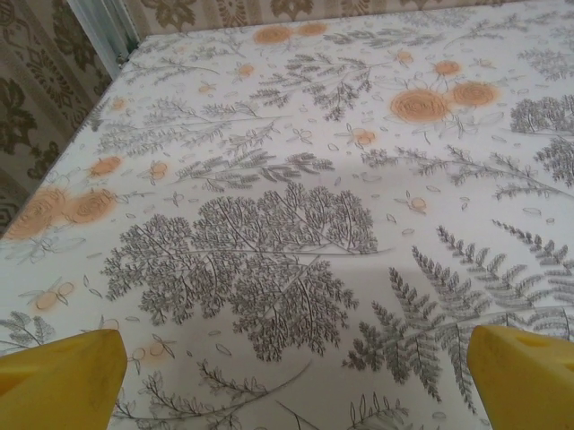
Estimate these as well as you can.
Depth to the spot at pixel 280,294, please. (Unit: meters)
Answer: Around 0.178 meters.
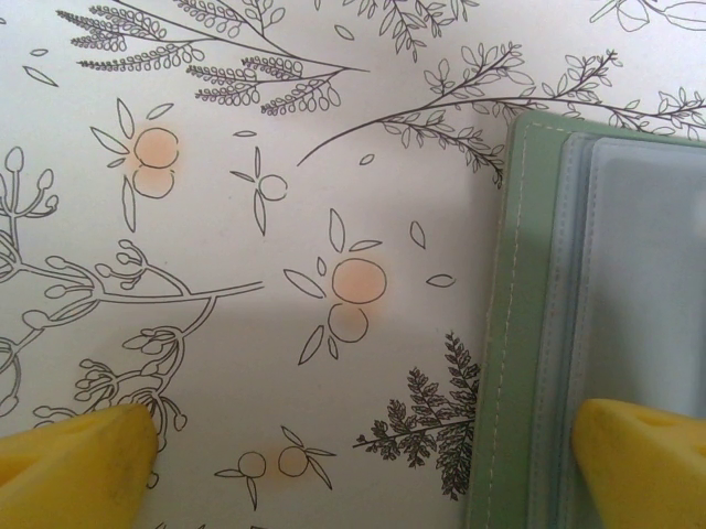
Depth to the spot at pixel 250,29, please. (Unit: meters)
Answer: Around 0.107 meters.
